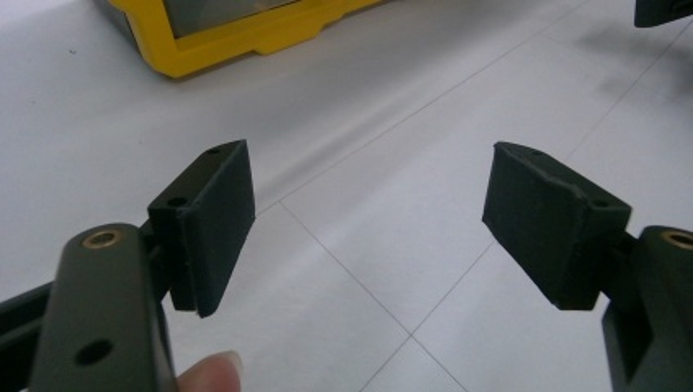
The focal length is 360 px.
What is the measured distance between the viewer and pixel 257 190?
0.609 ft

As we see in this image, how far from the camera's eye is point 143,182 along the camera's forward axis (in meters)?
0.18

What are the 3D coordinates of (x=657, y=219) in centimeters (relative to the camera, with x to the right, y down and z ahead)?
(18.5, 1.4, 20.8)

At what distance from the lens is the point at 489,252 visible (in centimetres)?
18.0

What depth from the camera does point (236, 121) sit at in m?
0.21

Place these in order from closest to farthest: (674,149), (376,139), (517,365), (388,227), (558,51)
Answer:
(517,365), (388,227), (376,139), (674,149), (558,51)

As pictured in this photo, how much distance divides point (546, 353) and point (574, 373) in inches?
0.49

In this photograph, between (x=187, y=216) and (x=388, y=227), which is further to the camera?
(x=388, y=227)

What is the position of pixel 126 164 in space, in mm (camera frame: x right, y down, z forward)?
(-116, -17, 187)

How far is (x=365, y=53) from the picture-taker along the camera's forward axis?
0.28 meters

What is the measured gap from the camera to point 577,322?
0.536ft

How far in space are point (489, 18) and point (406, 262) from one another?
0.28 m

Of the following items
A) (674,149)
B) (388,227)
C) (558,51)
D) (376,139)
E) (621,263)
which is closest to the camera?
(621,263)

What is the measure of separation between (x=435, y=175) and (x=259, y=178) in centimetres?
10.0

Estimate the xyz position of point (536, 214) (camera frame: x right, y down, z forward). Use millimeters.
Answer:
(48, 5, 88)

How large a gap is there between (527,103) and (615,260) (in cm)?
22.0

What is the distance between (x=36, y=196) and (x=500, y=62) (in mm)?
322

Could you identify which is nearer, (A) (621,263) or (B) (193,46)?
(A) (621,263)

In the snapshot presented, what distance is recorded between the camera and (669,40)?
1.152 feet

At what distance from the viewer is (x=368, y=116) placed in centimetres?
23.1

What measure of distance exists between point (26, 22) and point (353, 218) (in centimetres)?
27.8

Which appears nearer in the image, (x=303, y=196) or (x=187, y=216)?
(x=187, y=216)

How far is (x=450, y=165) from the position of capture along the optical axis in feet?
0.70
